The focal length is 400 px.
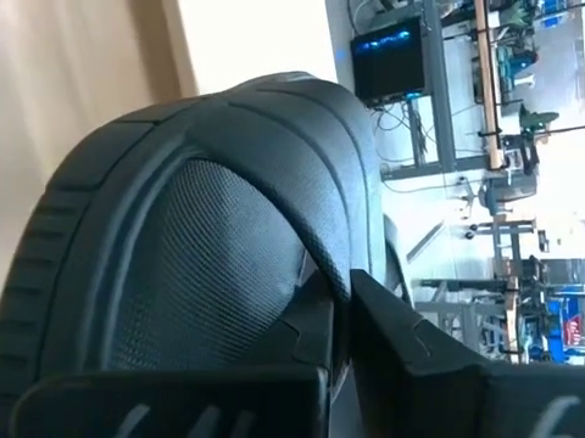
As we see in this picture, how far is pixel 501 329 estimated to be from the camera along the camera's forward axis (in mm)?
3444

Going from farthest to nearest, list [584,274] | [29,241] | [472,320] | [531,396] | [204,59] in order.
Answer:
[584,274] > [472,320] > [204,59] > [29,241] > [531,396]

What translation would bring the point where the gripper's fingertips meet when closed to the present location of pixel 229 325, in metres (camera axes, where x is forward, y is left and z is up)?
(-0.006, 0.030, -0.009)

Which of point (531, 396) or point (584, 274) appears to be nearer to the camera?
point (531, 396)

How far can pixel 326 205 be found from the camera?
9.6cm

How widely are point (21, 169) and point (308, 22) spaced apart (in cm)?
25.5

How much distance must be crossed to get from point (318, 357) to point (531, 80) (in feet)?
14.953

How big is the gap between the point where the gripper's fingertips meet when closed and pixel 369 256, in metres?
0.015

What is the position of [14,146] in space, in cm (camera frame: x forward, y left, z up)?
(18.7, 13.0, 3.4)

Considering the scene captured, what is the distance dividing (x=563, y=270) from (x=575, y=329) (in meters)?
0.626

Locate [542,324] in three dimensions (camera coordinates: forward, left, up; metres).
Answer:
(3.547, -2.320, -0.977)

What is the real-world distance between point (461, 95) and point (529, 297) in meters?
1.922

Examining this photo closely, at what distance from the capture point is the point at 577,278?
3987mm

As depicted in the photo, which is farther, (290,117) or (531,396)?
(290,117)

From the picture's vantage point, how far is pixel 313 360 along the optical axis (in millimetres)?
60

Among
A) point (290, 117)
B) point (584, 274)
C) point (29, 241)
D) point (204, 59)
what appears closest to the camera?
point (29, 241)

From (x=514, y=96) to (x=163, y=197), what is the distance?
11.131ft

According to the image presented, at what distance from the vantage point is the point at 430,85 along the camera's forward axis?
8.706 ft

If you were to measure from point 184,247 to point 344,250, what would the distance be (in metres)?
0.039

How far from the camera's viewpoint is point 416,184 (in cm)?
383.8

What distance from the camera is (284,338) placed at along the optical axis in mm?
67

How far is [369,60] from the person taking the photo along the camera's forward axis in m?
2.737

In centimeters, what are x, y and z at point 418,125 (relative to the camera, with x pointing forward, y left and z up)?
(312.8, -101.2, 74.7)

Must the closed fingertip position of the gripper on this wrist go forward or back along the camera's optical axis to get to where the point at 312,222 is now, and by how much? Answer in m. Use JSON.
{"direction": "back", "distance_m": 0.018}

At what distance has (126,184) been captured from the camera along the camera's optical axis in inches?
3.10

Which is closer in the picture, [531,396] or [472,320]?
[531,396]

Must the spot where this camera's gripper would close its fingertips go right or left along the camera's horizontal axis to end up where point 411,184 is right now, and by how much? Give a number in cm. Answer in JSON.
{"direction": "right", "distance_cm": 112.0}
